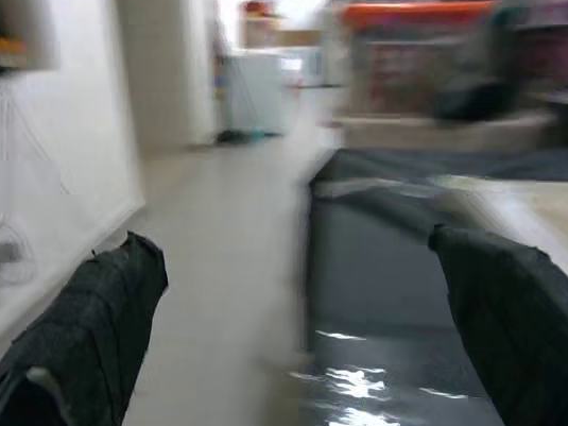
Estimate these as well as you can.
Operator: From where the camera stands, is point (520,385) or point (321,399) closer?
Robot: Closer: point (520,385)
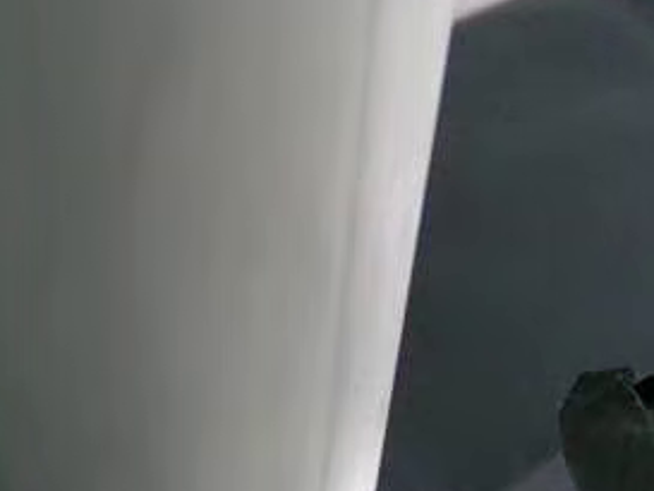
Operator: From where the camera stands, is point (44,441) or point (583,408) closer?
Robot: Closer: point (44,441)
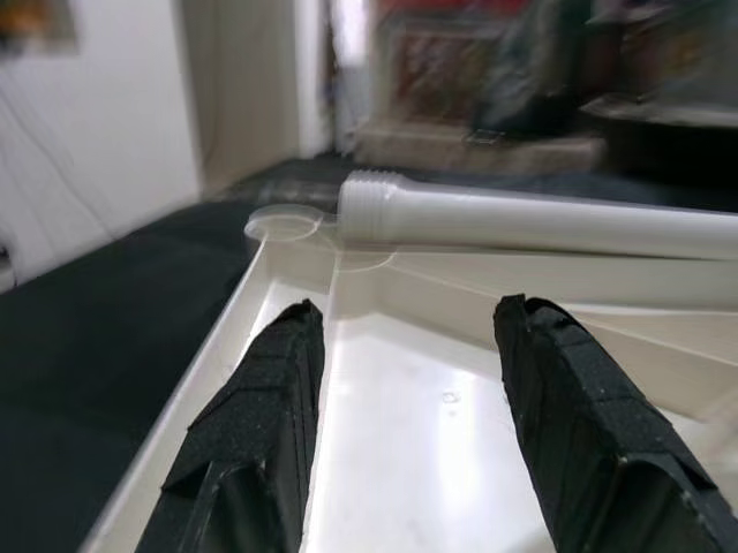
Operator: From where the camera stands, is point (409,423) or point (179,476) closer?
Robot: Closer: point (179,476)
